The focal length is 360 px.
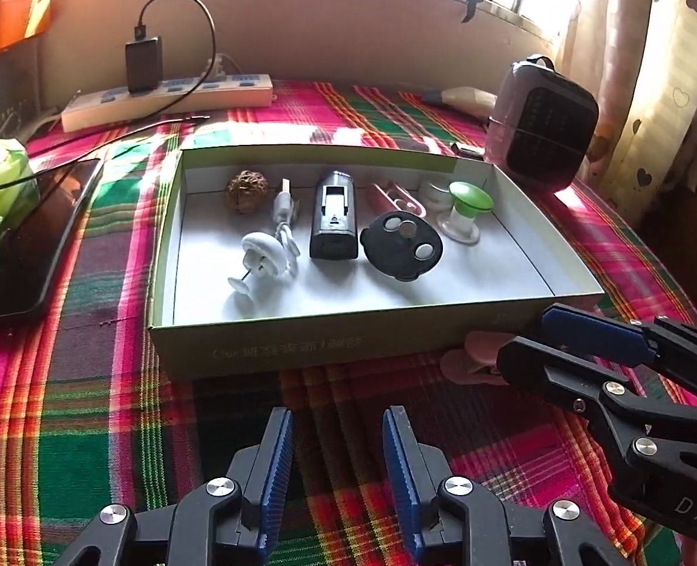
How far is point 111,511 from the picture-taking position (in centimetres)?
5.6

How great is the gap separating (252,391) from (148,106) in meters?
0.358

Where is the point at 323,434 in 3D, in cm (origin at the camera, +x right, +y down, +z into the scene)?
(-1.0, 6.0, 13.4)

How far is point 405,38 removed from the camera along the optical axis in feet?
1.658

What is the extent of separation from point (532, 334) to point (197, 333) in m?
0.162

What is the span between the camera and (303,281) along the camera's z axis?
0.618ft

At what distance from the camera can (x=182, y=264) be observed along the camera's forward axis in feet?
0.589

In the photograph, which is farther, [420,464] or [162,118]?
[162,118]

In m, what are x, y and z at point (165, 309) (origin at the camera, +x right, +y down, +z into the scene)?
(-0.077, 0.010, 0.138)

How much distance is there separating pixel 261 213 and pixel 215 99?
0.228 metres

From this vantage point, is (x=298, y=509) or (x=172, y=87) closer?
(x=298, y=509)

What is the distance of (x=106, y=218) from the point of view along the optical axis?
201mm

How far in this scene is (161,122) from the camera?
293 mm

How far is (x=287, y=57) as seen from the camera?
0.485 meters

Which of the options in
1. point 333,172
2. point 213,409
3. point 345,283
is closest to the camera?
point 213,409

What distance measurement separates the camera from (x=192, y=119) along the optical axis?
0.325 metres

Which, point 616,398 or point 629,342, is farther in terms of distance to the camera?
point 629,342

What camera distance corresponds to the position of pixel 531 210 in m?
0.242

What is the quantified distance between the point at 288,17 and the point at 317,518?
59.8 cm

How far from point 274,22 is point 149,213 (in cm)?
42.2

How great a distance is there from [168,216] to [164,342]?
7.5 centimetres

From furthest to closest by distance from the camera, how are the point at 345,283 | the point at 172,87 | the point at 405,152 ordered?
the point at 172,87 > the point at 405,152 > the point at 345,283

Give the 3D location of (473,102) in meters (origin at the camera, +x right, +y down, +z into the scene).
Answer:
(0.191, -0.282, 0.487)
